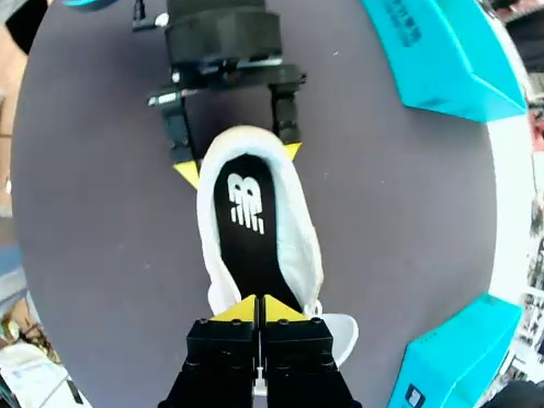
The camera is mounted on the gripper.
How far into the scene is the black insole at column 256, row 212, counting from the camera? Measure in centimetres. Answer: 21.8 centimeters.
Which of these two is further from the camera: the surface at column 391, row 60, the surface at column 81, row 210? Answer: The surface at column 391, row 60.
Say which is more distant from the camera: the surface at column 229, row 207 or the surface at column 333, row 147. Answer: The surface at column 333, row 147.
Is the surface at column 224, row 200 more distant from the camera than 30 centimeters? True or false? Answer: False.
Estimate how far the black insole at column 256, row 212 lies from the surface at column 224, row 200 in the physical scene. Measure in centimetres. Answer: 3.2 centimeters.
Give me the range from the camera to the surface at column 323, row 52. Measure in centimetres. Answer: 27.0 centimeters.
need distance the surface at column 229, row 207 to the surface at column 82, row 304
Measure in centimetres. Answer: 26.5 centimeters.
